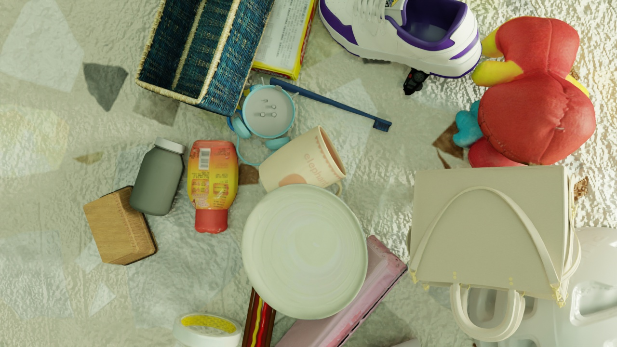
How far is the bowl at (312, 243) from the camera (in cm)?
59.5
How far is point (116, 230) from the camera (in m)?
0.618
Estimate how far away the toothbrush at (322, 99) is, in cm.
64.8
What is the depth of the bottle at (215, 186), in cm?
64.3
